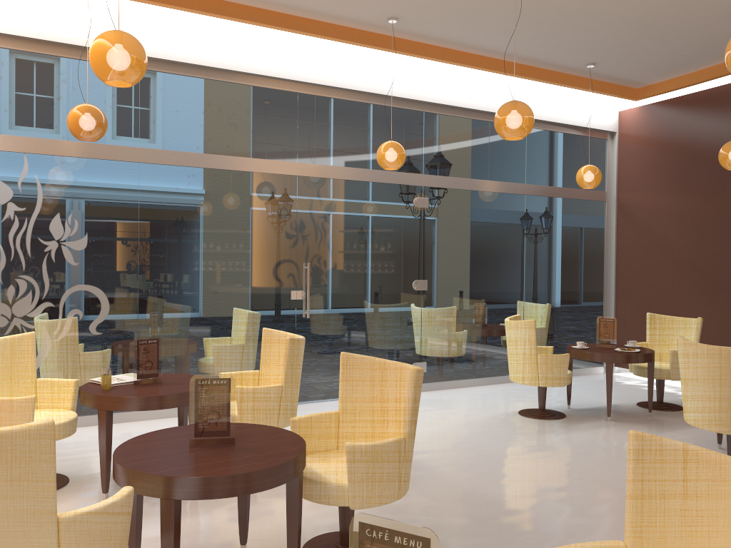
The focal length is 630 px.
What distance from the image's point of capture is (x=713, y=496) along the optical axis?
1852 millimetres

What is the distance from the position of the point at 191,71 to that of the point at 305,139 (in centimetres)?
136

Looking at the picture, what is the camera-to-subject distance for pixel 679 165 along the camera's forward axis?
8300mm

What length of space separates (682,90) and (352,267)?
5.04 m

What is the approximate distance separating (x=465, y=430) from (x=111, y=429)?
10.4 ft

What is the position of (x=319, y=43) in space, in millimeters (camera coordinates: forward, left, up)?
(6693, 487, 2442)

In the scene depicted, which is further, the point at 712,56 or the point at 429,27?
the point at 712,56

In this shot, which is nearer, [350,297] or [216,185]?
[216,185]

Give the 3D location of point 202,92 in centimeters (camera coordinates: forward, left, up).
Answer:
(637, 164, 183)

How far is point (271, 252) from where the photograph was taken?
6.75 meters

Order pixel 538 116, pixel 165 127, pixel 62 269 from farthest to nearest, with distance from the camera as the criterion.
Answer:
pixel 538 116
pixel 165 127
pixel 62 269

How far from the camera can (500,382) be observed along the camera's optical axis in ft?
27.2

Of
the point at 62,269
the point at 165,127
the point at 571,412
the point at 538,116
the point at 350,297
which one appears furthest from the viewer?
the point at 538,116

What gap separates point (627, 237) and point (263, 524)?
7111 millimetres

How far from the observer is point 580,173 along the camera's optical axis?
7.61 meters

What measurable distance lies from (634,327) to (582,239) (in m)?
1.44

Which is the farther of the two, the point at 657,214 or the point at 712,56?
the point at 657,214

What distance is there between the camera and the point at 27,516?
2071 millimetres

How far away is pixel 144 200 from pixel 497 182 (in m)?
4.40

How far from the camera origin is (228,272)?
257 inches

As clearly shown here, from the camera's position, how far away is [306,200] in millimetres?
6935

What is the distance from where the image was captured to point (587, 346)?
6.88 m

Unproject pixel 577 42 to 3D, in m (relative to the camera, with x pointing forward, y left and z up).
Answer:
(6.93, -2.33, 2.54)
